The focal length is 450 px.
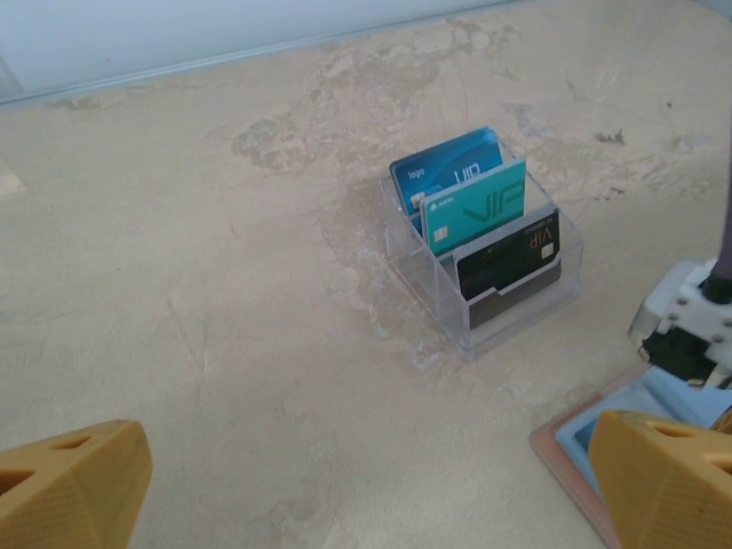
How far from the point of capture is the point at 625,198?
0.38m

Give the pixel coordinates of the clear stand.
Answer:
(503, 316)

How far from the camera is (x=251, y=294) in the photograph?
0.32m

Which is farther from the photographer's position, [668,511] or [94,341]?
[94,341]

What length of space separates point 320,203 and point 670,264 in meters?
0.28

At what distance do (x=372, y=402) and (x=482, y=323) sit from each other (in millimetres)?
89

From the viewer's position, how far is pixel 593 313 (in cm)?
31.5

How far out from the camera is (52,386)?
27.6 centimetres

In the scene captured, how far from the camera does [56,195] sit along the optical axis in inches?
14.65

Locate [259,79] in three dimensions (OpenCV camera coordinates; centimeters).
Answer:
(-11.0, -20.7, 47.8)

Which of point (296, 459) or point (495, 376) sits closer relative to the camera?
point (296, 459)

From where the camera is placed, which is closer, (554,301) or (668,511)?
(668,511)

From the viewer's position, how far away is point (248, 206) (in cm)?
36.8

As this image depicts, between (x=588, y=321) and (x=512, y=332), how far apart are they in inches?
2.22

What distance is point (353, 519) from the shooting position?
0.24 m

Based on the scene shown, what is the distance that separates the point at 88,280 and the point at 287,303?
0.15 metres

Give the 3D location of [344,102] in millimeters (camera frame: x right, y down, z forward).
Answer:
(-17, -173, 455)

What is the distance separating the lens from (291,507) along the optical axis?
0.788 ft
